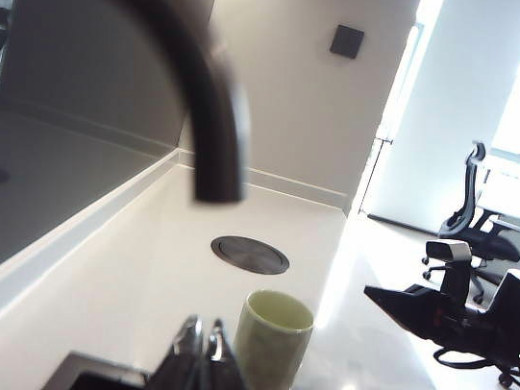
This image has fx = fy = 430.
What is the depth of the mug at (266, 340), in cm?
49.1
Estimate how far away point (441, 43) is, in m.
3.604
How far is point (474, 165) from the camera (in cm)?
319.3
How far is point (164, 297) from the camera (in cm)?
66.1
